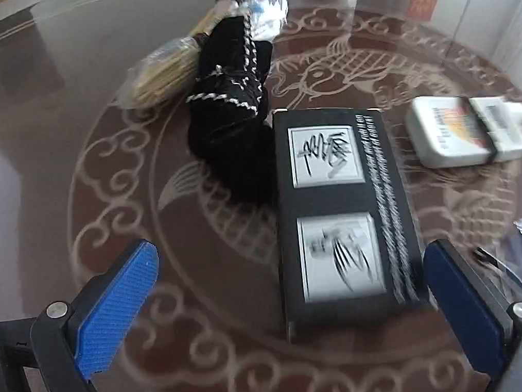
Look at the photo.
[request] How far back from the lens is the printed paper label at 323,152? Reply in plain English.
[reply] I'd estimate 14.3 cm.
[request] Determine the distance from the printed paper label at 323,152 to the black box at 349,245. Reply in plain English.
[reply] Roughly 4.4 cm in a straight line.
[request] 8 cm wide hole, the printed paper label at 323,152 pass or not
Yes or no?
[reply] yes
[request] How far does the black box lie from the point of view of this shot? Reply in plain English.
[reply] Depth: 11.8 cm.
